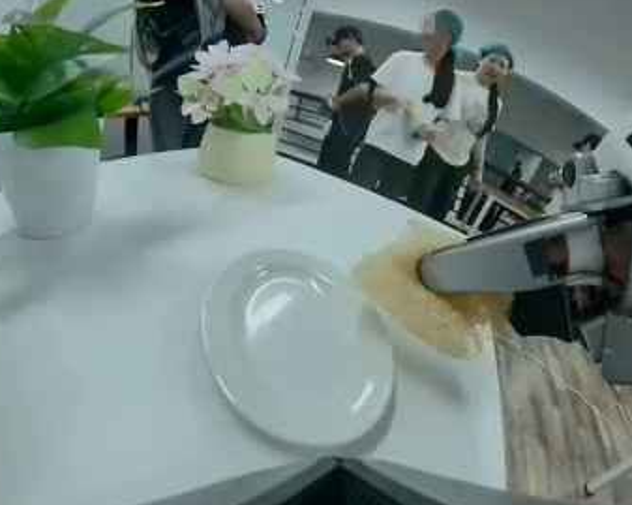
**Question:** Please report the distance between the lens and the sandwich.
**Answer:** The camera can't see the sandwich from here.

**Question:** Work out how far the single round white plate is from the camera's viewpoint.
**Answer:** 168 mm or so.

